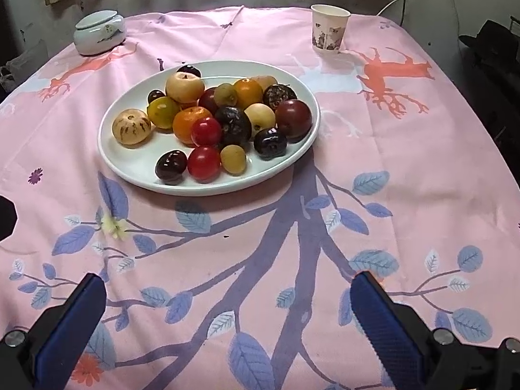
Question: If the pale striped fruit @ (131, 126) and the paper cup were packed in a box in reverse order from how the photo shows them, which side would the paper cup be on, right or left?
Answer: Left

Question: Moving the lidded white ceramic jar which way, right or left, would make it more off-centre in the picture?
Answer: Left

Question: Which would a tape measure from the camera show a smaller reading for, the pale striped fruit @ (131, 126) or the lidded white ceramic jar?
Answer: The pale striped fruit

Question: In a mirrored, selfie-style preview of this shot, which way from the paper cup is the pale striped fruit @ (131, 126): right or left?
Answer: Right

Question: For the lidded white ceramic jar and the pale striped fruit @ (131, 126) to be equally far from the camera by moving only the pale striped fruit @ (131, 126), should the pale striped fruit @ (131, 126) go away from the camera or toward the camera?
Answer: Away from the camera

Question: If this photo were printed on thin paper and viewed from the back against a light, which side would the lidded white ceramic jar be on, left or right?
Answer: Right

